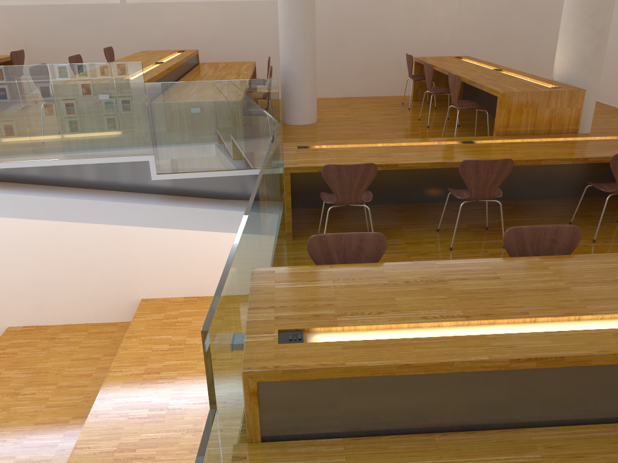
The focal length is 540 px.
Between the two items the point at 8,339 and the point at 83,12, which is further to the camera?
the point at 8,339

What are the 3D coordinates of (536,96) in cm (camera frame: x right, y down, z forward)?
(198, -117, 466)

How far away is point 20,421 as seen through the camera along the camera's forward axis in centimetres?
728

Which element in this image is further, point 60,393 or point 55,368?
point 55,368

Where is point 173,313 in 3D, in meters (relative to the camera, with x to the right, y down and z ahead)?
(-2.26, 1.36, 8.92)

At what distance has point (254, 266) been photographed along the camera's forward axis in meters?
2.87

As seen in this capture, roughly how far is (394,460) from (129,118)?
142 inches

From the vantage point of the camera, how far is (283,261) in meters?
3.88

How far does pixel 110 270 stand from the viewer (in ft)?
29.9

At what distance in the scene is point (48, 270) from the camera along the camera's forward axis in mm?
9064

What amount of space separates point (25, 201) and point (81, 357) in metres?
4.80

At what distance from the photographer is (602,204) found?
4.84 meters

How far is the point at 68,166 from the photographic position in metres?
4.76

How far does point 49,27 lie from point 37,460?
5820mm

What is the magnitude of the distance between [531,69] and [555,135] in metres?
4.01

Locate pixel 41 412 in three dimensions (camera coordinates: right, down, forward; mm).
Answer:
(-3719, 2520, 7436)

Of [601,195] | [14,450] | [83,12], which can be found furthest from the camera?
[83,12]

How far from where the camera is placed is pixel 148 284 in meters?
9.27

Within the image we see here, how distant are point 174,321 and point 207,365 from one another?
23.6ft

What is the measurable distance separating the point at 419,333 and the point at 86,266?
821 centimetres

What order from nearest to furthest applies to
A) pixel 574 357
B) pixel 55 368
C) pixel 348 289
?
pixel 574 357 < pixel 348 289 < pixel 55 368

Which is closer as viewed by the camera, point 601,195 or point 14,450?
point 601,195

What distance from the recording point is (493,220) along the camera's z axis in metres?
4.52
